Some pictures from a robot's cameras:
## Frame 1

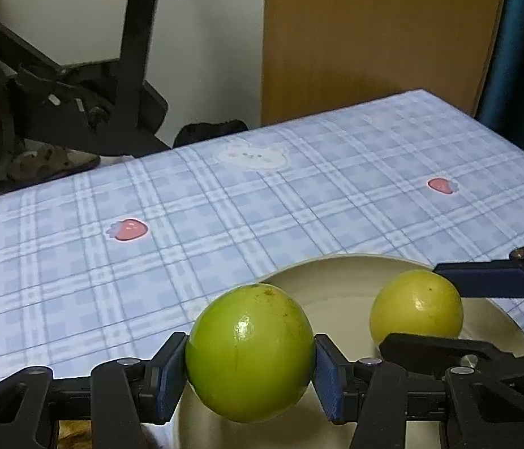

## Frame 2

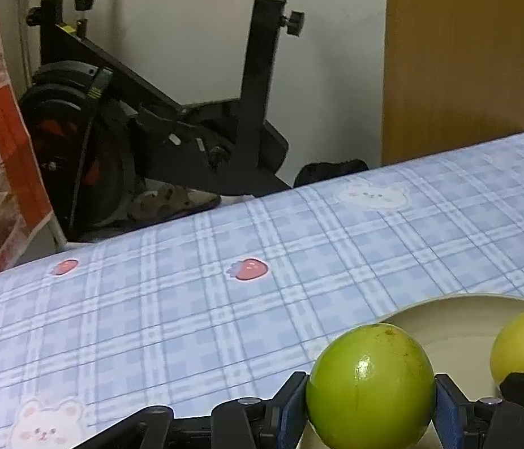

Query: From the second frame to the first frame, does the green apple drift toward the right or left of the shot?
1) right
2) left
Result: 2
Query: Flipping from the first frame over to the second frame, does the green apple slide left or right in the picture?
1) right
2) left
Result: 1
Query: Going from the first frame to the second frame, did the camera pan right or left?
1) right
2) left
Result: 2
